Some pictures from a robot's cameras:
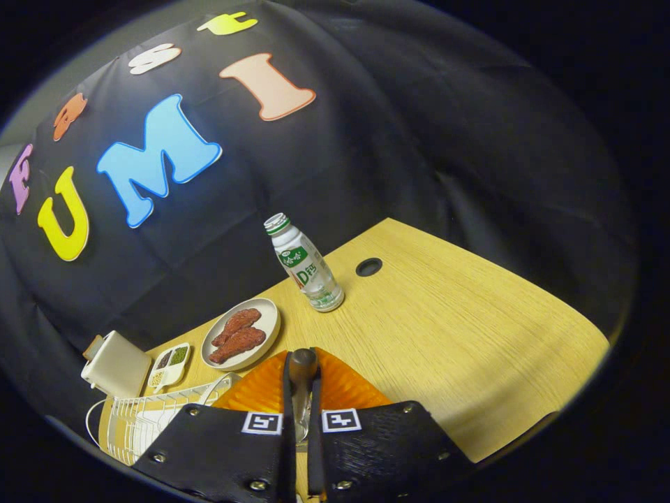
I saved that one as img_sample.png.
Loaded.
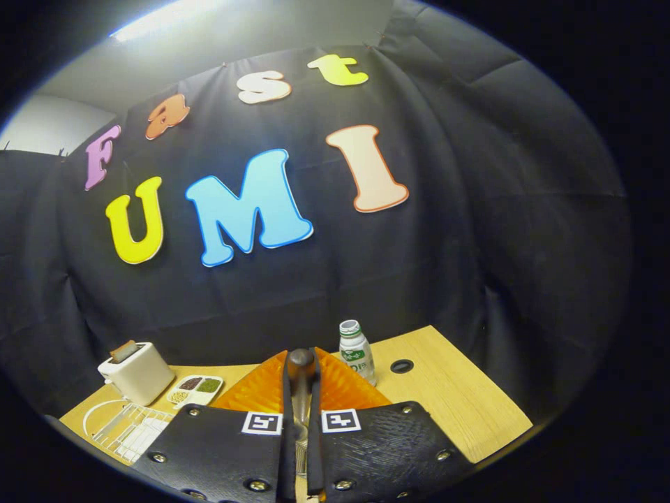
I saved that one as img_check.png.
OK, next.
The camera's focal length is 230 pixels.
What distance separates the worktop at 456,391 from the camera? Approximately 309 millimetres
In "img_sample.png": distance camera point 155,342 Approximately 553 millimetres
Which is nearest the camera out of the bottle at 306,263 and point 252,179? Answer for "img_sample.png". The bottle at 306,263
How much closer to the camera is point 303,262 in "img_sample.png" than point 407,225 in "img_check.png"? 303 millimetres
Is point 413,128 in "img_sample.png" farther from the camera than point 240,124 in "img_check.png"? No
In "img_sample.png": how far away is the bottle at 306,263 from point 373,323 Approximately 140 millimetres
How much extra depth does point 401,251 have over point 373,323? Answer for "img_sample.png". Approximately 135 millimetres
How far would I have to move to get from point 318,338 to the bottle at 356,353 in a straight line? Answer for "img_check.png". Approximately 296 millimetres
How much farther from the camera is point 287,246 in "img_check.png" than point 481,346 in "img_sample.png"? 431 millimetres
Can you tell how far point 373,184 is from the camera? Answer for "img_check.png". Approximately 621 millimetres
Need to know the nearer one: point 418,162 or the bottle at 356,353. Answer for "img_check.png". The bottle at 356,353
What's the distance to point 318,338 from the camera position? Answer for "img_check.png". Approximately 628 millimetres
